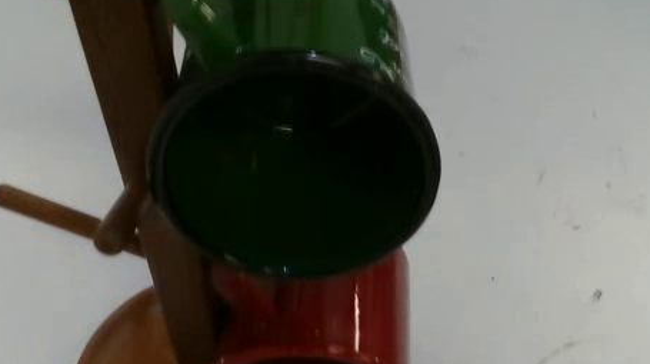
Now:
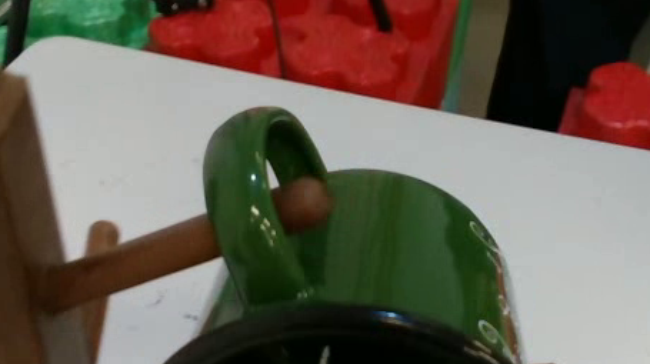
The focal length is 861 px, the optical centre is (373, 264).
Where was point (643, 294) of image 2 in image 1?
[615, 44]
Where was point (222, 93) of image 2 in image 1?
out of view
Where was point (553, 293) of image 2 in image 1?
[534, 51]
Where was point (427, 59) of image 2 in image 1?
out of view
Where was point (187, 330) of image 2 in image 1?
hidden
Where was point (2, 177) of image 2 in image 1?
out of view
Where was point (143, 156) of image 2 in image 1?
out of view
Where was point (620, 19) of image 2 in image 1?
out of view
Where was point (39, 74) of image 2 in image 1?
out of view
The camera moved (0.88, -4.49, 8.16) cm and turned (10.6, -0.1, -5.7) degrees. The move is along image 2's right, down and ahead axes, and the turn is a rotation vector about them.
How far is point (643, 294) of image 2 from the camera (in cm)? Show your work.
Match in image 1: (615, 44)
Lens distortion: small
Corrected for the turn = (615, 44) rotated by (-10.6, 0.1, 5.7) degrees = (622, 232)
Disparity in y = 232 - 294 = -62 px
Pixels from centre = 232 - 264 = -32 px
Depth = (focal length * move down - pixels from centre * move ahead) / disparity = (861 * (-4.49) - (-32) * 8.16) / (-62) = (-3865.89 - (-261.12)) / (-62) = -3604.77 / (-62) = 58.1 cm
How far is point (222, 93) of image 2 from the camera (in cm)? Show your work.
Match in image 1: out of view, so can't triangulate
Depth: about 72.3 cm
